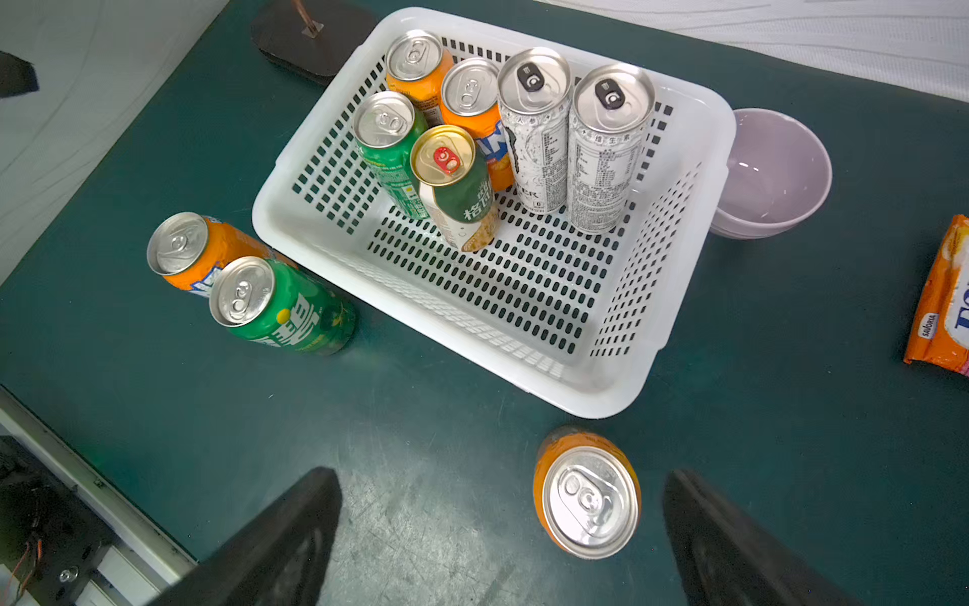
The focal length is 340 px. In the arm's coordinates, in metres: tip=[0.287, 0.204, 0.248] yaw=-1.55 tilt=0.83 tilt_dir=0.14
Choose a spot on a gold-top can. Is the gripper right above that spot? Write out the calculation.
Gold-top can: pixel (443, 155)
Going straight down, the gripper lands at: (526, 450)
Gap right in the image ~ -0.058 m
Gap up in the image ~ 0.209 m
Image right, in the arm's axes = (cos(yaw), sin(yaw)) = (cos(-1.55), sin(-1.55)) = (0.021, -1.000)
Image up, in the arm's axes = (-sin(yaw), cos(yaw)) = (1.000, 0.021)
Move = gap right * image right + gap up * image up = -0.058 * (0.021, -1.000) + 0.209 * (1.000, 0.021) = (0.208, 0.062) m
New position = tip + move = (0.287, 0.204) + (0.208, 0.062) = (0.495, 0.266) m
Distance to move = sqrt(0.208**2 + 0.062**2) = 0.217 m
Lined up (within 0.02 m)? 0.217 >= 0.02, so no
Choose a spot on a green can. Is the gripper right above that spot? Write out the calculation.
Green can: pixel (388, 121)
Going straight down, the gripper lands at: (526, 450)
Gap right in the image ~ -0.108 m
Gap up in the image ~ 0.245 m
Image right, in the arm's axes = (cos(yaw), sin(yaw)) = (cos(-1.55), sin(-1.55)) = (0.021, -1.000)
Image up, in the arm's axes = (-sin(yaw), cos(yaw)) = (1.000, 0.021)
Move = gap right * image right + gap up * image up = -0.108 * (0.021, -1.000) + 0.245 * (1.000, 0.021) = (0.243, 0.113) m
New position = tip + move = (0.287, 0.204) + (0.243, 0.113) = (0.530, 0.317) m
Distance to move = sqrt(0.243**2 + 0.113**2) = 0.268 m
Lined up (within 0.02 m)? 0.268 >= 0.02, so no
